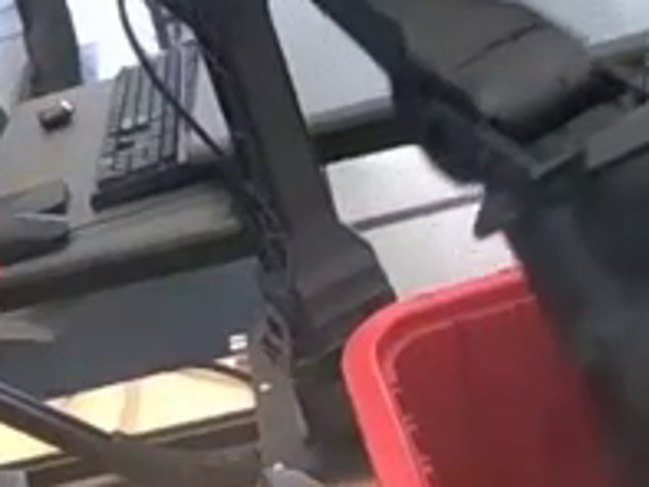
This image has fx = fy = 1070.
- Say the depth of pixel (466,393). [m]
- 0.603 meters
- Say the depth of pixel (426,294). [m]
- 0.594 meters
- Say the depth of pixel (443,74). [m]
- 0.499 meters
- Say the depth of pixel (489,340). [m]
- 0.598 meters
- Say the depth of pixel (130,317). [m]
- 1.167 meters
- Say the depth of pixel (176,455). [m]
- 0.812 meters
